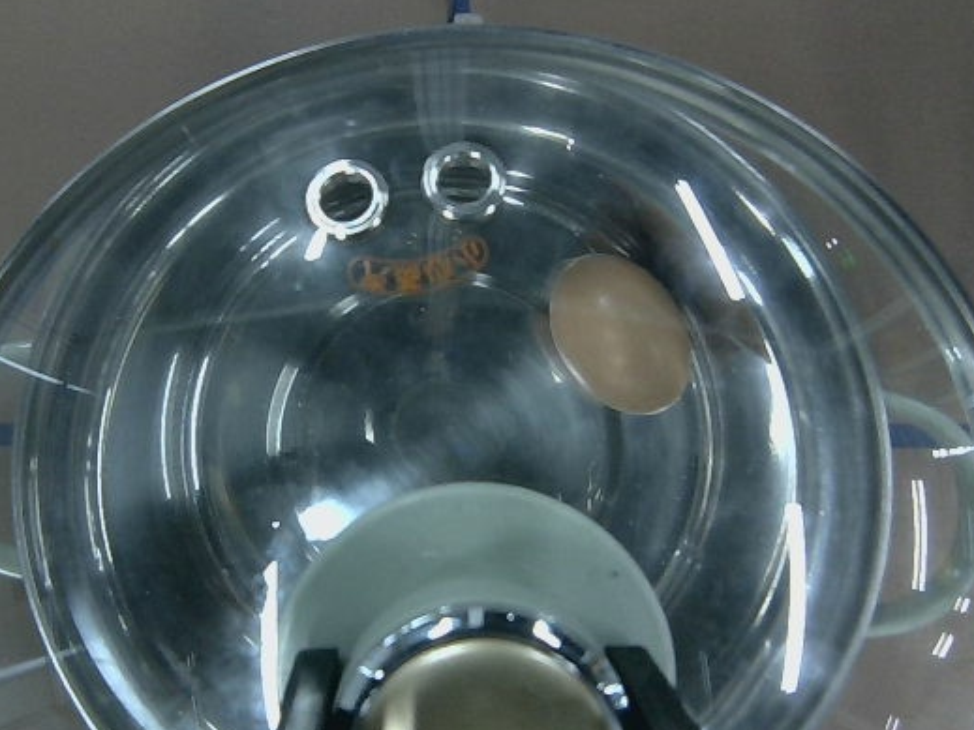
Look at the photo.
To fit around the tan egg @ (x=620, y=334), the fingers should spread 0.052 m.
The tan egg @ (x=620, y=334) has a depth from the camera of 0.266 m.
The estimated depth of the lid @ (x=391, y=267) from the camera is 0.269 m.
